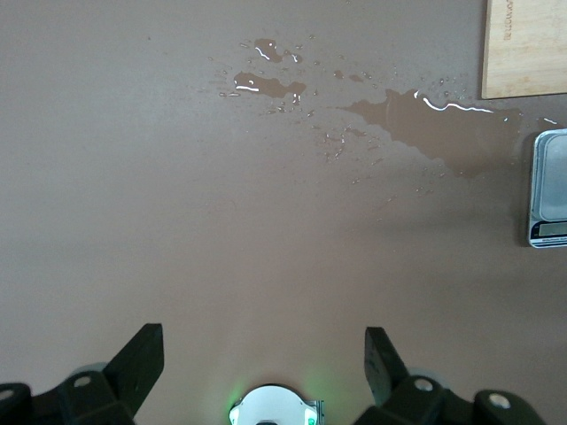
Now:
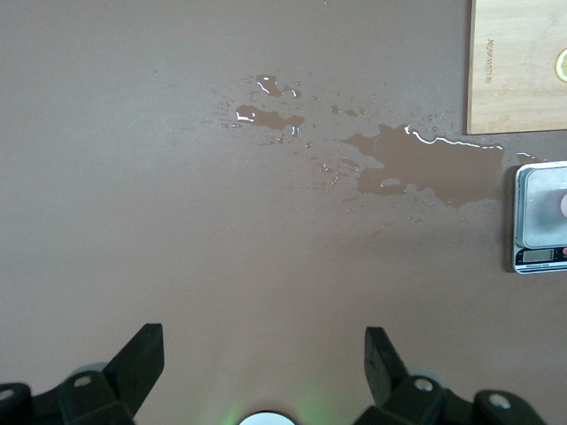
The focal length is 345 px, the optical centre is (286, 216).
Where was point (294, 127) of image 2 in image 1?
[295, 95]
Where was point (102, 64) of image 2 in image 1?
[93, 31]
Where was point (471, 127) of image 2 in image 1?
[487, 90]
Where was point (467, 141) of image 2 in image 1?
[481, 106]
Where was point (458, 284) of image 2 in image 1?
[469, 259]
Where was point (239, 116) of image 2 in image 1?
[238, 84]
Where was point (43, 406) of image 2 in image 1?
on the gripper
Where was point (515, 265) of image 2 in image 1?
[530, 239]
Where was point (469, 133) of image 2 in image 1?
[483, 97]
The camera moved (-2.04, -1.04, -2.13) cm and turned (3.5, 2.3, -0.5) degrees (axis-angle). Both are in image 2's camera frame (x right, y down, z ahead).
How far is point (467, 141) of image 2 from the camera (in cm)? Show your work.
Same point in image 1: (481, 106)
Lens distortion: small
Without the rotation = (481, 106) rotated by (-3.5, -2.3, 0.5) degrees = (461, 132)
Shift in y = 132 - 141 = -9 px, too small to triangulate
Estimated depth ~ 61.3 cm
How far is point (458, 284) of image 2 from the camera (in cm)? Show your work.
Same point in image 1: (469, 259)
Lens distortion: small
Without the rotation = (469, 259) rotated by (-3.5, -2.3, 0.5) degrees = (453, 281)
Shift in x = 453 - 458 = -5 px, too small to triangulate
Estimated depth ~ 66.5 cm
